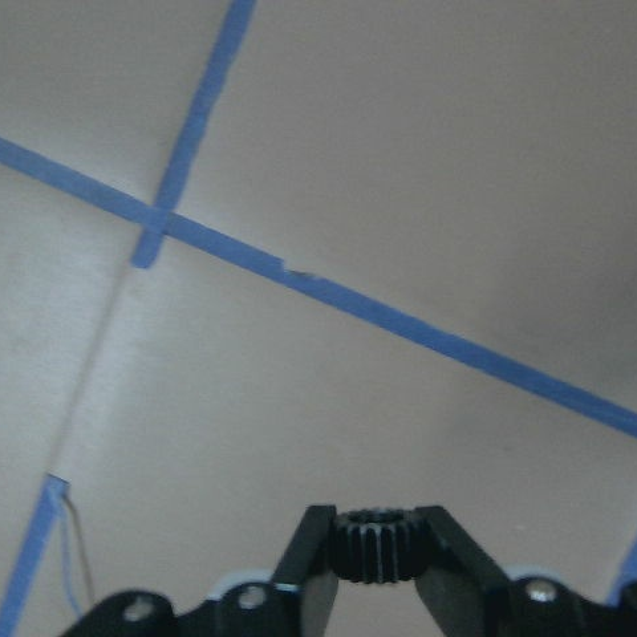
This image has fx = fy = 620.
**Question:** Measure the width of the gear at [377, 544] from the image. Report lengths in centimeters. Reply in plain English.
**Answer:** A gripper closing on the gear at [377, 544] needs an opening of about 2.2 cm.

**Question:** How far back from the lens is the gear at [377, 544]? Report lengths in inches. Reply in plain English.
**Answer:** The gear at [377, 544] has a depth from the camera of 5.3 in.

